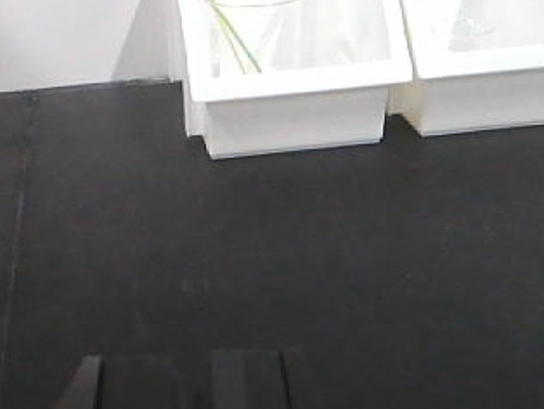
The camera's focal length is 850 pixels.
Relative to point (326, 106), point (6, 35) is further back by 144 mm.
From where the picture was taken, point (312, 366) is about 413 mm away.
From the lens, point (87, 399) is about 102 mm away.
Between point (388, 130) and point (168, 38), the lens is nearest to point (388, 130).
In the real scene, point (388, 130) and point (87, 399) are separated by 589 mm, point to point.
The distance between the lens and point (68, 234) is 534 mm.
